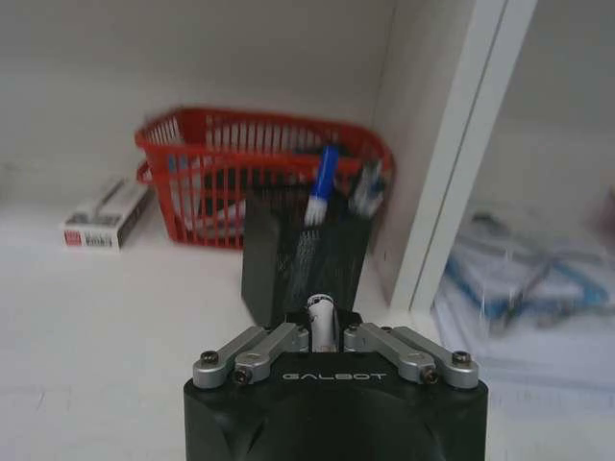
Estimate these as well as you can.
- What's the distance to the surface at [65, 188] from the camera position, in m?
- Around 0.485 m.
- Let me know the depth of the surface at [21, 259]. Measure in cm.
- Around 34.6 cm.
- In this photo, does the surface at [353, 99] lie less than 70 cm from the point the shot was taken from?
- Yes.
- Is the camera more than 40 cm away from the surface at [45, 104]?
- Yes.
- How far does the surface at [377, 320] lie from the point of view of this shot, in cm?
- Around 33.0 cm.
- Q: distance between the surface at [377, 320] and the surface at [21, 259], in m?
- Around 0.332 m.
